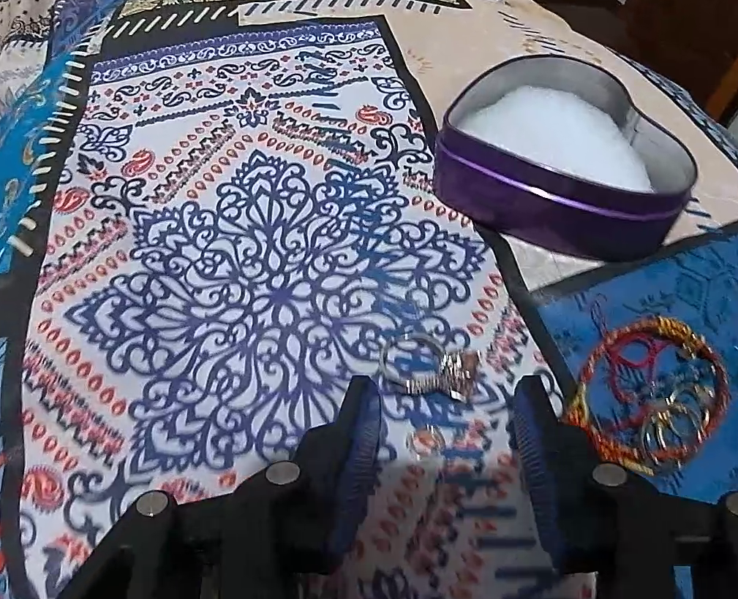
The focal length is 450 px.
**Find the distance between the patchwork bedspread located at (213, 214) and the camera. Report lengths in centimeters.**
16.3

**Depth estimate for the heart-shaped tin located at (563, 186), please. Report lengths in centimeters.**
13.3

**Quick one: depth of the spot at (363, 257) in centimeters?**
15.5

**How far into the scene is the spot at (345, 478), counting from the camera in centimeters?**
8.4

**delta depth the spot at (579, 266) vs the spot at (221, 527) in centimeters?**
8.2

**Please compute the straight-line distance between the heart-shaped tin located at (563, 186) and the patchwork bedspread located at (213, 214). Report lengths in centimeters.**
12.7

